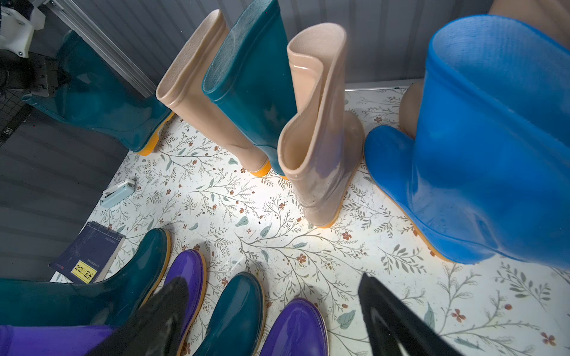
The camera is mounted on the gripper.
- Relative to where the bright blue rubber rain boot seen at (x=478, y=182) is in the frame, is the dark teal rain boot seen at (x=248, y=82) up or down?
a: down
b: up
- b
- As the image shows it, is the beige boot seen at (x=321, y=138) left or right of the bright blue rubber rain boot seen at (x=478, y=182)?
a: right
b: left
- b
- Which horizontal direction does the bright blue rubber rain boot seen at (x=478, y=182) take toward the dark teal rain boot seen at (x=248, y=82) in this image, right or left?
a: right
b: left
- b
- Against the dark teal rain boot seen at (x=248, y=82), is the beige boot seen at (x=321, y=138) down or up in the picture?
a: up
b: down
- b
